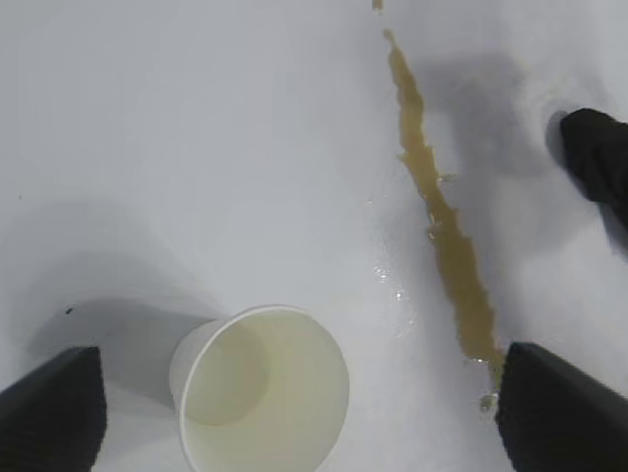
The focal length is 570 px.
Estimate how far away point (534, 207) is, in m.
0.383
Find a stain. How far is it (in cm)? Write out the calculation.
Pixel: (474, 315)
Endpoints: (389, 54), (496, 388)
Size in pixels = sqrt((496 - 389)**2 + (388 - 54)**2) = 351 px
Physical size ~ 21.6 cm
Depth = focal length * physical size / size in pixels = 570 * 21.6 / 351 = 35.1 cm
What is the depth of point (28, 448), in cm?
9.2
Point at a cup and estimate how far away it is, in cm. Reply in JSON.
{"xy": [261, 380], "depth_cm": 29.5}
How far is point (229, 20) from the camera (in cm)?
29.9
